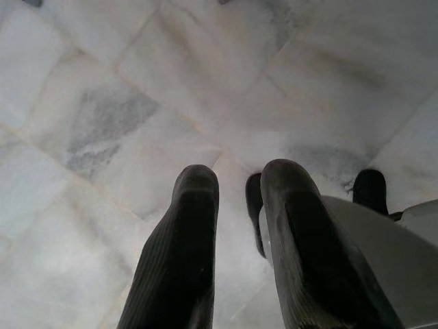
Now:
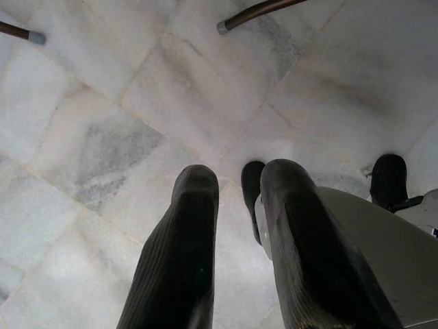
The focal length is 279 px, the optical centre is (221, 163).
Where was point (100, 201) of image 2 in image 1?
[93, 170]
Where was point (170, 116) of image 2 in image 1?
[166, 85]
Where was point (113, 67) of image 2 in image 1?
[110, 33]
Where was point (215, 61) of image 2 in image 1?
[213, 31]
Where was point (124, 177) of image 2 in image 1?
[118, 146]
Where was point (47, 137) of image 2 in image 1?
[40, 102]
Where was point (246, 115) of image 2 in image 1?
[243, 86]
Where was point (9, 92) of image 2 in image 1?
[1, 55]
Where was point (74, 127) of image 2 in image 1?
[69, 93]
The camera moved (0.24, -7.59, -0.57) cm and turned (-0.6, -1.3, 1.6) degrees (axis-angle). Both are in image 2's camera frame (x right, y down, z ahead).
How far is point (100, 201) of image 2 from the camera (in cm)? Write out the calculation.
Same point in image 1: (93, 170)
Lens distortion: small
Corrected for the turn = (93, 170) rotated by (0.6, 1.3, -1.6) degrees = (101, 170)
Shift in y = 170 - 201 = -31 px
Pixels from centre = 170 - 163 = 7 px
Depth = (focal length * move down - pixels from centre * move ahead) / shift = (279 * (-7.59) - 7 * (-0.57)) / (-31) = (-2117.61 - (-3.99)) / (-31) = -2113.62 / (-31) = 68.2 cm
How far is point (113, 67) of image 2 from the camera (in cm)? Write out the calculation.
Same point in image 1: (110, 33)
Lens distortion: small
Corrected for the turn = (110, 33) rotated by (0.6, 1.3, -1.6) degrees = (113, 34)
Shift in y = 34 - 67 = -33 px
Pixels from centre = 34 - 163 = -129 px
Depth = (focal length * move down - pixels from centre * move ahead) / shift = (279 * (-7.59) - (-129) * (-0.57)) / (-33) = (-2117.61 - 73.53) / (-33) = -2191.14 / (-33) = 66.4 cm
